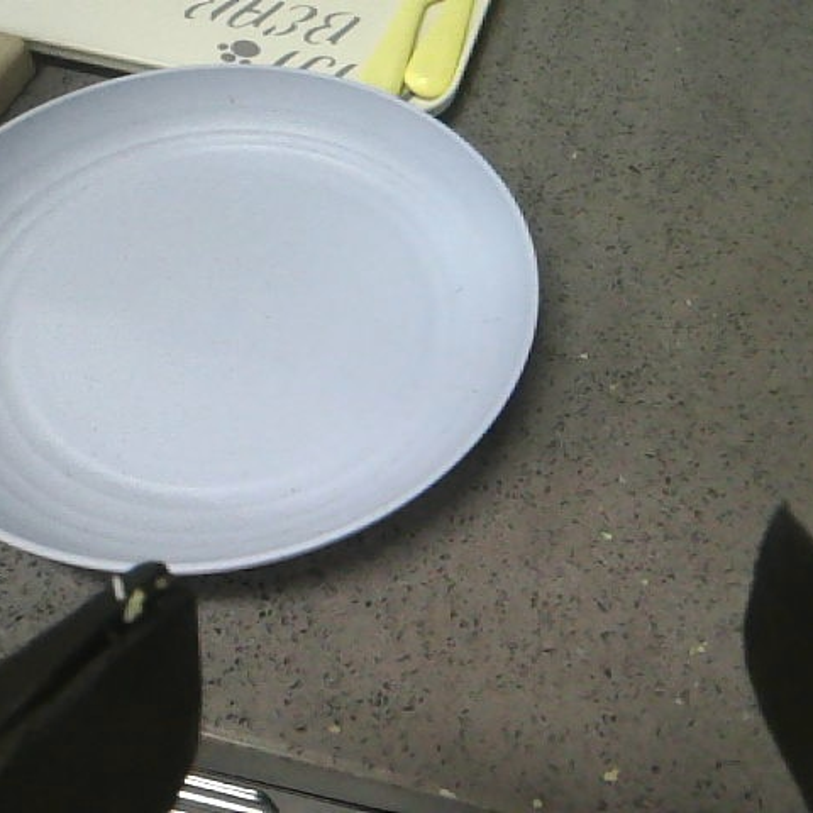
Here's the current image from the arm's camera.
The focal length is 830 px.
Lining my fingers up with the plate at (x=227, y=300) takes a sideways move of 8.9cm left.
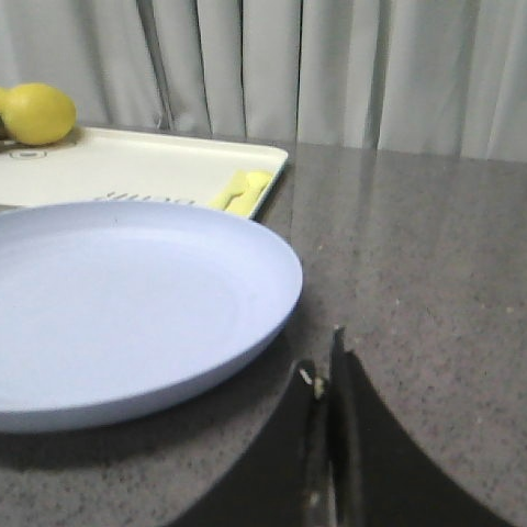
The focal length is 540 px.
Lining my fingers up with the plate at (x=114, y=310) takes a sideways move of 12.1cm left.
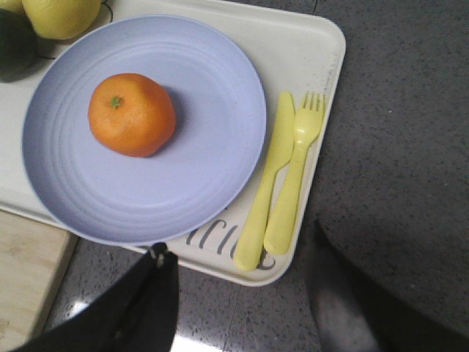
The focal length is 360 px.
Lining my fingers up with the plate at (x=116, y=199) takes a sideways move of 11.1cm left.
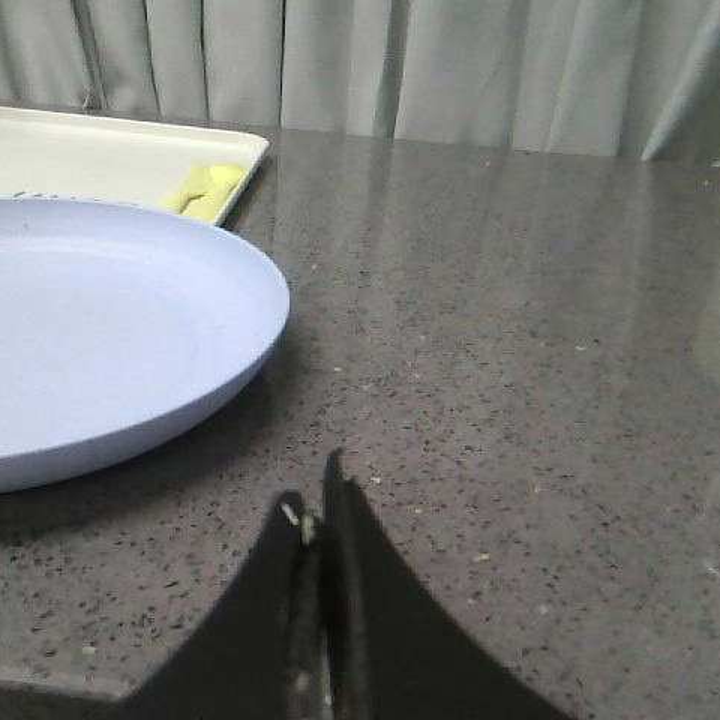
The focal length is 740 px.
Lining my fingers up with the plate at (x=21, y=344) takes a sideways move of 12.2cm left.
